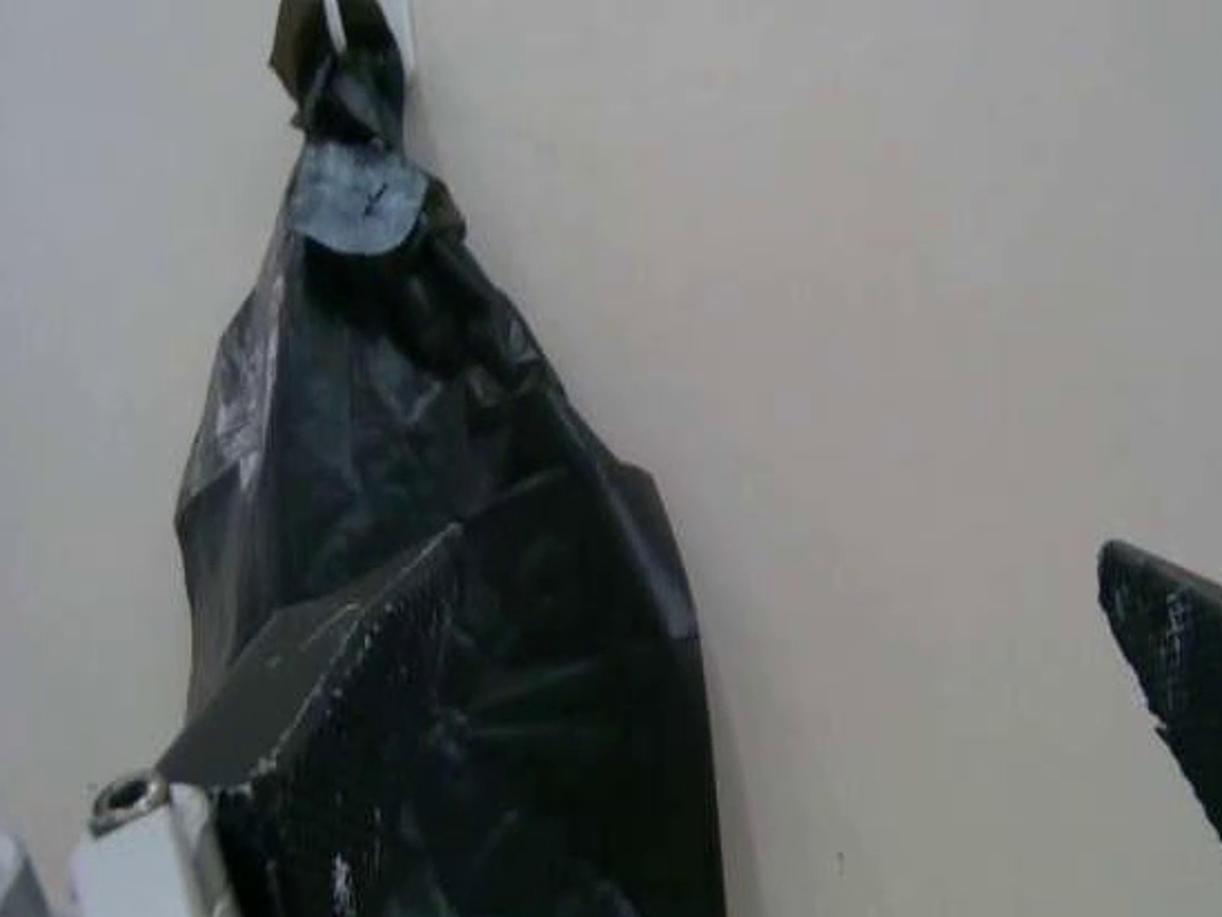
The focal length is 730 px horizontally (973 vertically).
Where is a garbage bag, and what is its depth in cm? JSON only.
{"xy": [444, 488], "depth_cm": 38.7}
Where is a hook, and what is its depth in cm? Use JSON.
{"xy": [408, 41], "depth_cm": 41.0}
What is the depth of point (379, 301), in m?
0.384
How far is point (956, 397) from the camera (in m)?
0.373
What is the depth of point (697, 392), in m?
0.398
